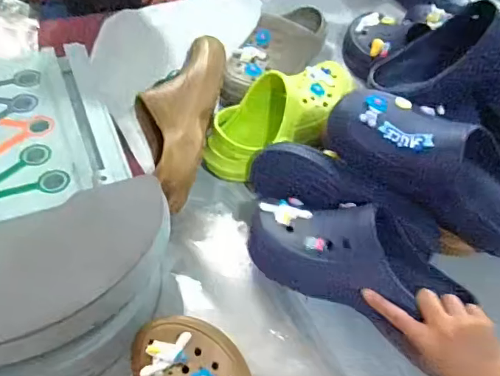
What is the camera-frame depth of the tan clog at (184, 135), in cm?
66.6
